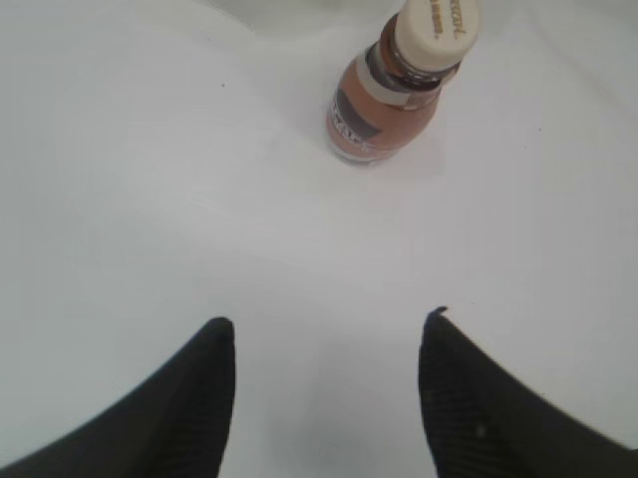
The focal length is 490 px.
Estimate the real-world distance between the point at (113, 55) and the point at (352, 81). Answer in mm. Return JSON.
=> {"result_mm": 184}
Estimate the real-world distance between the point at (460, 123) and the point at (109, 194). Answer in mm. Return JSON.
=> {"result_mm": 255}
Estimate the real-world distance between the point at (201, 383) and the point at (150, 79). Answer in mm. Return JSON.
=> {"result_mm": 301}
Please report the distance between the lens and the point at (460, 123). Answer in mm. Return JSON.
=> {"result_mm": 365}
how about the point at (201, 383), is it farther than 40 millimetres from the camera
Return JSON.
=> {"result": true}
